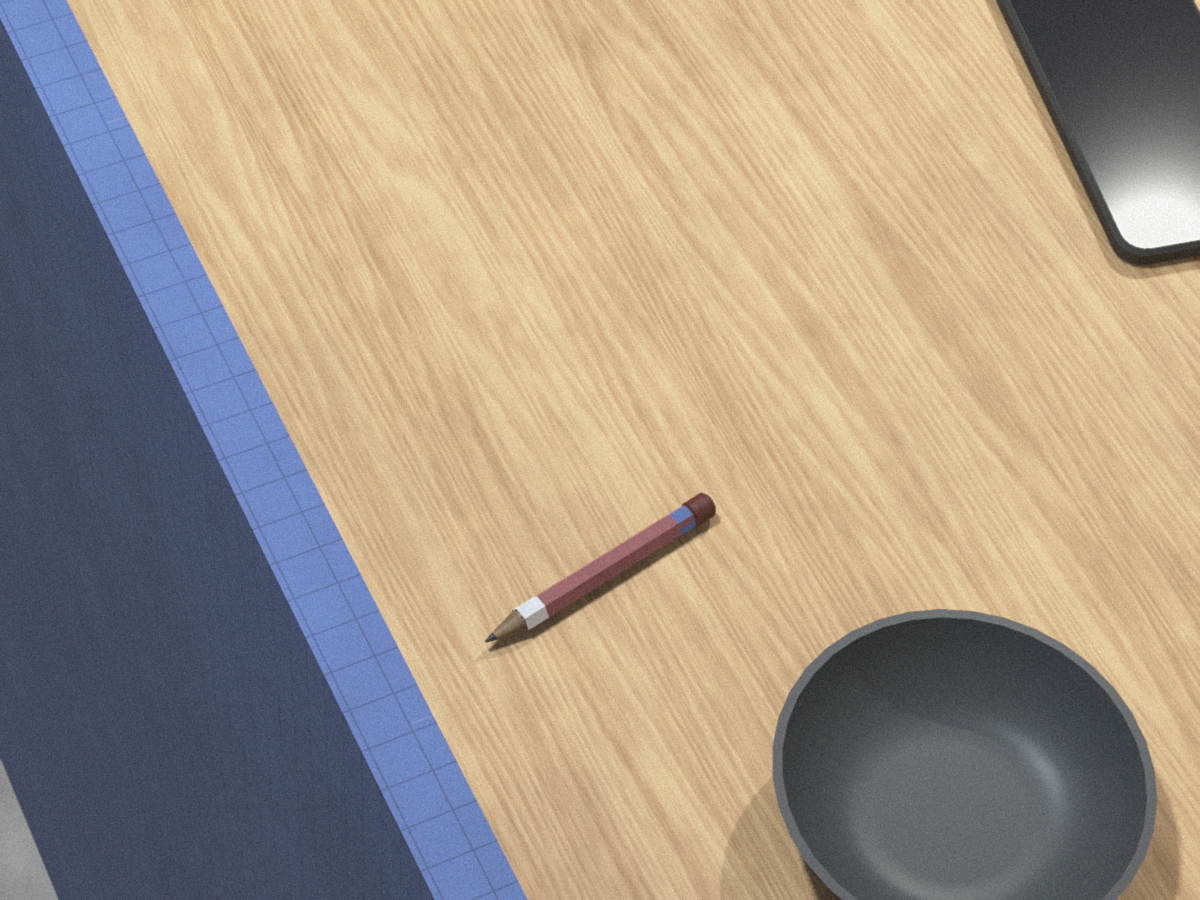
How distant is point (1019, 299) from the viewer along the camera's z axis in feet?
3.122

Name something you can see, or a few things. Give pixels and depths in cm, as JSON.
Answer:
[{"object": "bowl", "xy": [962, 765], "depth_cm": 84.0}]

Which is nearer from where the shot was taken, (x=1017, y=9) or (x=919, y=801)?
(x=919, y=801)

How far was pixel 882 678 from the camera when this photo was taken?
845mm

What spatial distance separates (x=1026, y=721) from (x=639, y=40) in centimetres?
30.7

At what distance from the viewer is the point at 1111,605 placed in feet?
2.893

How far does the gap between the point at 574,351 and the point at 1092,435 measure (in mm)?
174

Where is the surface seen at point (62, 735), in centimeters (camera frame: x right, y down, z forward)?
(-26.4, 14.0, 136.8)

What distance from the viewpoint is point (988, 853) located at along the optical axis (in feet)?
2.702

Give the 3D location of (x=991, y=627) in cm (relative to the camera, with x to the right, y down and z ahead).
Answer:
(11.9, 5.4, 84.3)

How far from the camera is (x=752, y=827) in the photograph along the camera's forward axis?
2.717 ft

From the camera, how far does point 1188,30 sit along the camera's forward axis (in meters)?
1.019

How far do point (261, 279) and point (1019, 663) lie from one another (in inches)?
11.23

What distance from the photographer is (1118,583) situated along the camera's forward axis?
0.887m

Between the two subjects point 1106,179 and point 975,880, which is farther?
point 1106,179

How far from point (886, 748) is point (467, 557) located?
0.145 meters

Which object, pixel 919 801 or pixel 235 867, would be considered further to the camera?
pixel 235 867

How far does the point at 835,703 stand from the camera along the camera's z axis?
0.837m
